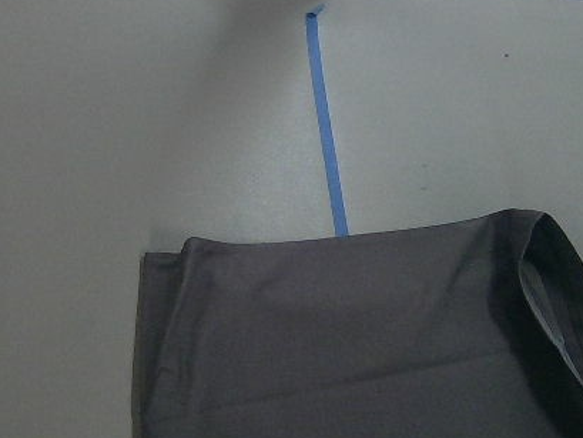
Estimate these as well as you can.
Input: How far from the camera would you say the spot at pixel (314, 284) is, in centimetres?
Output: The distance between the lens and the spot at pixel (314, 284) is 45.0 cm.
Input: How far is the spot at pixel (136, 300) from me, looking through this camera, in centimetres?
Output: The spot at pixel (136, 300) appears at a camera distance of 41.2 cm.
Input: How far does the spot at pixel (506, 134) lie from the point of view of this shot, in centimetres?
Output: The spot at pixel (506, 134) is at a depth of 56.2 cm.
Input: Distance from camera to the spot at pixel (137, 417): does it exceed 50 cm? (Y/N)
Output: N
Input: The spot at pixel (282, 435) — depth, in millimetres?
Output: Seen from the camera, the spot at pixel (282, 435) lies at a depth of 402 mm.
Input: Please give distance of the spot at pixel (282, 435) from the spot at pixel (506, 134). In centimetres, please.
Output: Taking depth into account, the spot at pixel (282, 435) and the spot at pixel (506, 134) are 31.8 cm apart.
